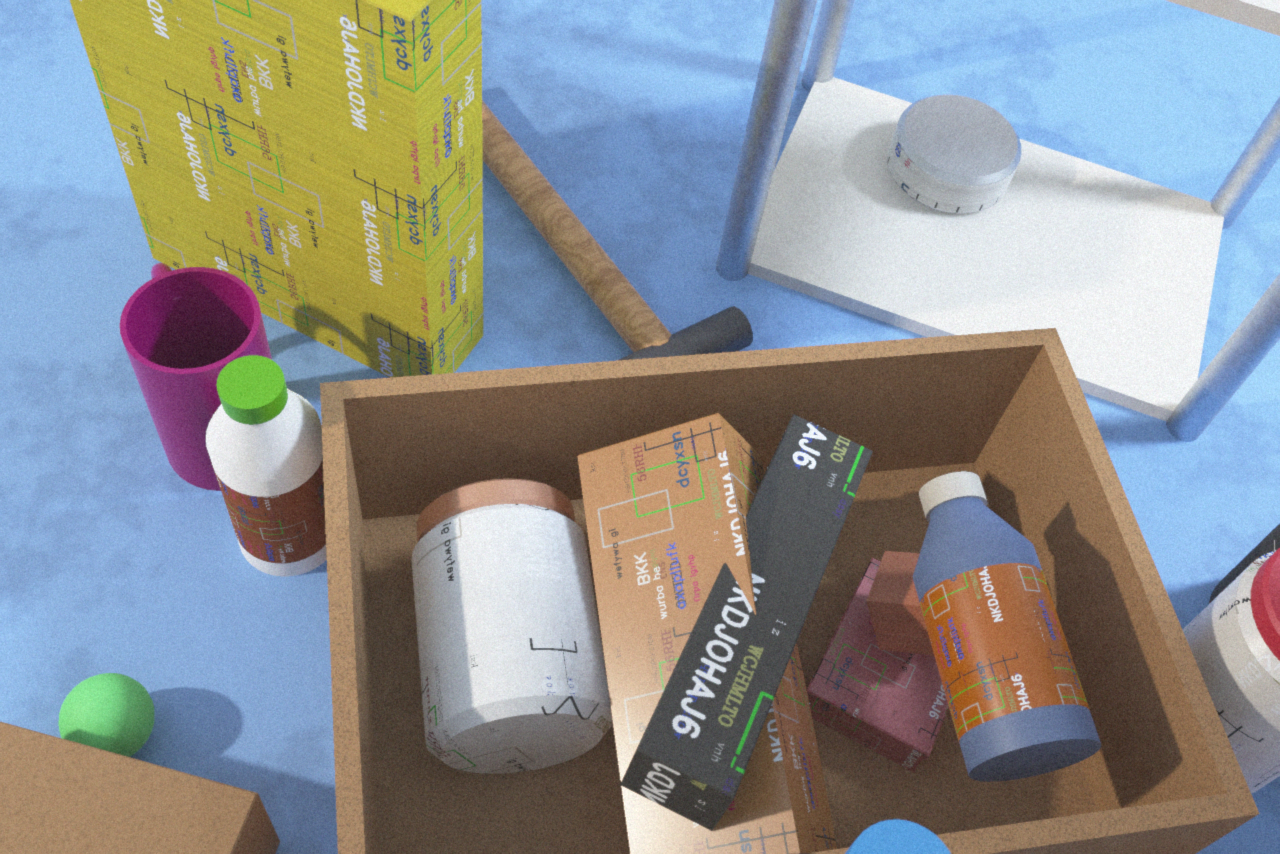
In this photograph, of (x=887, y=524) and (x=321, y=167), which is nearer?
(x=321, y=167)

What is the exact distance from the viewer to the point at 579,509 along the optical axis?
736 mm

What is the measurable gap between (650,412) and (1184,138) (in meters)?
0.530

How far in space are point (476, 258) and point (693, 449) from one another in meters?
0.188

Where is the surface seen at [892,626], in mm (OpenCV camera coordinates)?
(126, 100, 654)

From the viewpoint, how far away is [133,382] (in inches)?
29.84

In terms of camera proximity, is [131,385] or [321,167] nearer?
[321,167]

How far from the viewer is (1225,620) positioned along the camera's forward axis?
605 millimetres

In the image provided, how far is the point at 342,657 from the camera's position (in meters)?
0.551

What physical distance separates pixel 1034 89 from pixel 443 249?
52.0 centimetres

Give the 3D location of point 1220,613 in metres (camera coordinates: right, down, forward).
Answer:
(0.272, 0.087, 0.612)

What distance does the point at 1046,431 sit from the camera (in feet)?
2.259

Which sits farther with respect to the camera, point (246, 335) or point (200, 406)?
point (246, 335)

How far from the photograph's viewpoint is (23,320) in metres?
0.774

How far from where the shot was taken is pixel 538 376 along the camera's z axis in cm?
64.1

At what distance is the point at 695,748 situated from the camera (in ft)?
1.784

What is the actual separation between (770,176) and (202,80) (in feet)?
1.049
